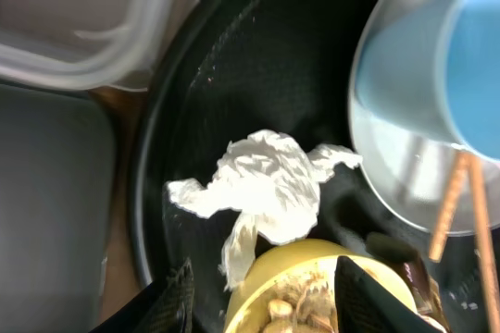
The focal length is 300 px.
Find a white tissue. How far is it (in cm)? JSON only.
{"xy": [268, 176], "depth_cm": 14.9}
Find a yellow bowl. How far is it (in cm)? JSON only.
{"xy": [307, 252], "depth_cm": 16.4}
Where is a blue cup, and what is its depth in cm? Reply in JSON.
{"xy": [460, 74], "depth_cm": 14.4}
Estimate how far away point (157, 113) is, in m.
0.154
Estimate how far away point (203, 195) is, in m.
0.153
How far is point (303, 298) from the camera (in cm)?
18.9
